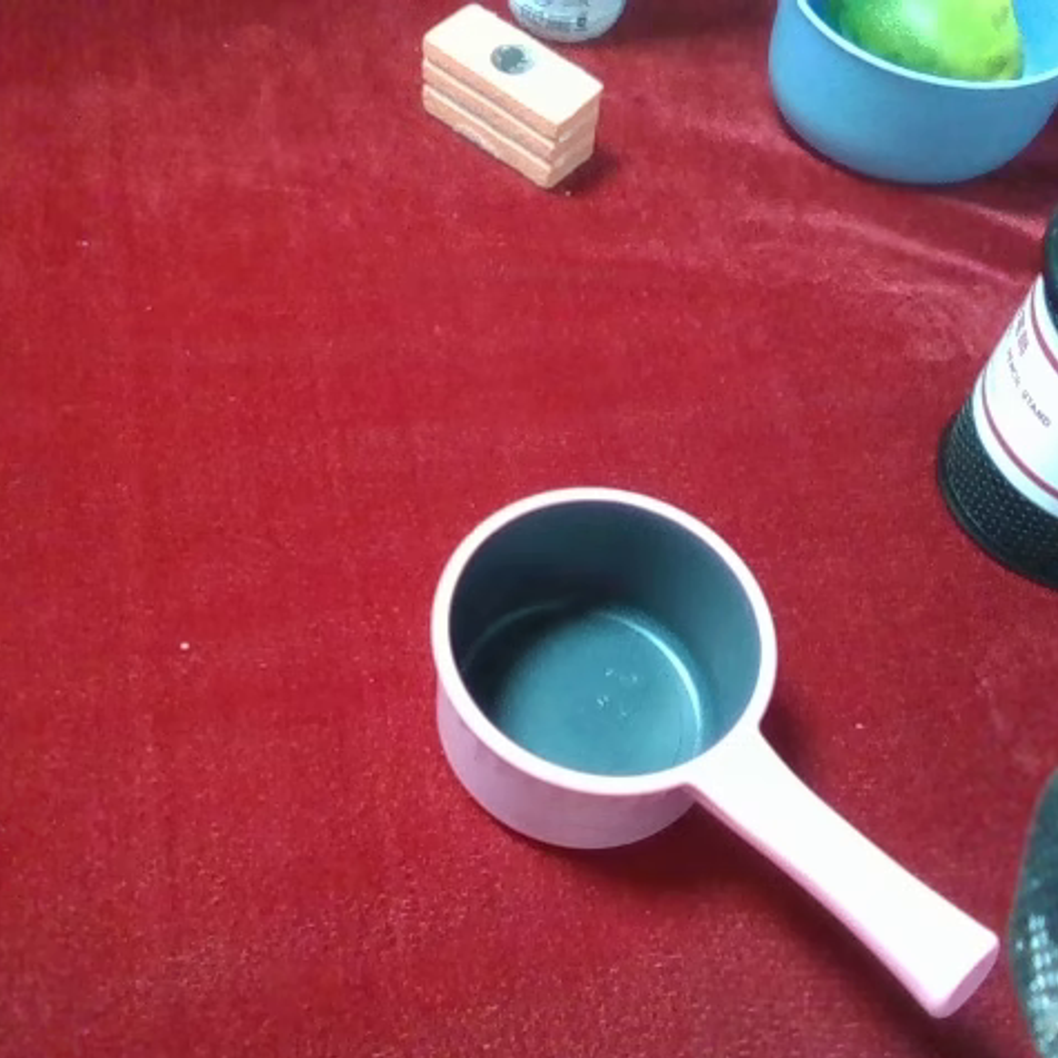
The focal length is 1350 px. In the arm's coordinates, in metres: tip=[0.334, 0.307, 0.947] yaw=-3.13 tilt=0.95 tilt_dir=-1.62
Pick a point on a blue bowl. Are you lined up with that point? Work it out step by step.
Blue bowl: pixel (918, 103)
Going straight down, the gripper lands: below the picture
Error right in the picture ≈ 0.188 m
Error up in the picture ≈ 0.333 m
Picture right, in the arm's axes = (cos(yaw), sin(yaw)) = (cos(-3.13), sin(-3.13)) = (-1.000, -0.012)
Picture up, in the arm's axes = (-sin(yaw), cos(yaw)) = (0.012, -1.000)
Move = error right * picture right + error up * picture up = 0.188 * (-1.000, -0.012) + 0.333 * (0.012, -1.000) = (-0.184, -0.335) m
Target = tip + move = (0.334, 0.307) + (-0.184, -0.335) = (0.150, -0.028) m
Distance to move = sqrt((-0.184)^2 + (-0.335)^2) = 0.382 m
Lined up (within 0.02 m)? 0.382 >= 0.02, so no
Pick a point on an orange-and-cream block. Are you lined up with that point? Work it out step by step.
Orange-and-cream block: pixel (513, 90)
Going straight down, the gripper lands: below the picture
Error right in the picture ≈ 0.051 m
Error up in the picture ≈ 0.350 m
Picture right, in the arm's axes = (cos(yaw), sin(yaw)) = (cos(-3.13), sin(-3.13)) = (-1.000, -0.012)
Picture up, in the arm's axes = (-sin(yaw), cos(yaw)) = (0.012, -1.000)
Move = error right * picture right + error up * picture up = 0.051 * (-1.000, -0.012) + 0.350 * (0.012, -1.000) = (-0.047, -0.351) m
Target = tip + move = (0.334, 0.307) + (-0.047, -0.351) = (0.287, -0.044) m
Distance to move = sqrt((-0.047)^2 + (-0.351)^2) = 0.354 m
Lined up (within 0.02 m)? 0.354 >= 0.02, so no
